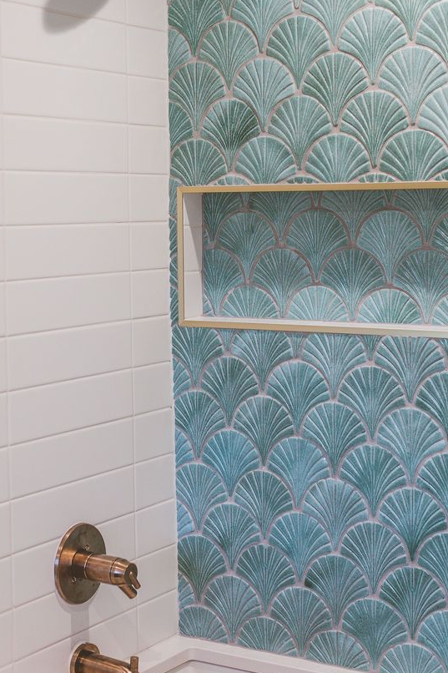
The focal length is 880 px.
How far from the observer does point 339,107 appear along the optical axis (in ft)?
5.34

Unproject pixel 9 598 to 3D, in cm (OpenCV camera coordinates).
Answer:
(-36, 44, 149)

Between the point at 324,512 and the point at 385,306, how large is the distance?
0.41 metres

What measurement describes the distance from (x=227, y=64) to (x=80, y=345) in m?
0.64

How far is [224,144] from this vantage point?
1769 mm

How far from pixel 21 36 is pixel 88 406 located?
26.1 inches

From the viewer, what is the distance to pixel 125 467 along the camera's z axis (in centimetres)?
174

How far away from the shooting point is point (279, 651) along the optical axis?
5.89 feet

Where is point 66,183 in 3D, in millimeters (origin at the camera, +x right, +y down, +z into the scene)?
(-282, -274, 1569)

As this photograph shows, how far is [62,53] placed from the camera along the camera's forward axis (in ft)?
5.07

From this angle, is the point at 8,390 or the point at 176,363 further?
the point at 176,363

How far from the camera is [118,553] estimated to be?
5.67 ft

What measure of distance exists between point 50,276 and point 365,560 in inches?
30.9

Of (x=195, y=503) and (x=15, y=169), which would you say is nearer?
(x=15, y=169)

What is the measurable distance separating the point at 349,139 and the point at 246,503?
752 mm

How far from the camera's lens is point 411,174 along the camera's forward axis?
1566 mm

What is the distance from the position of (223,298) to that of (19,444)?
0.56m

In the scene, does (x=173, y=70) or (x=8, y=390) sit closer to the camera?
(x=8, y=390)

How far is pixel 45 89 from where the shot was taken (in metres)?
1.52

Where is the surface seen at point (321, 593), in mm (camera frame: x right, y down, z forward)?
(188, 495, 1734)

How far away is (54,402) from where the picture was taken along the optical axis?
5.14 ft
